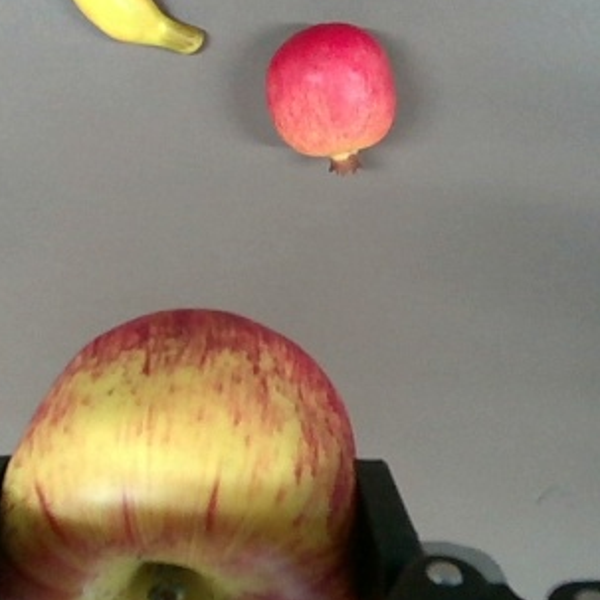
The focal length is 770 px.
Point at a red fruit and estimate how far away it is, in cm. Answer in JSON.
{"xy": [329, 76], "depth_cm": 41.6}
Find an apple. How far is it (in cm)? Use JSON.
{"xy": [175, 531], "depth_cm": 12.3}
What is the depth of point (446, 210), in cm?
50.3
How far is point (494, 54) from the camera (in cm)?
47.2
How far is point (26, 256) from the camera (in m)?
0.542
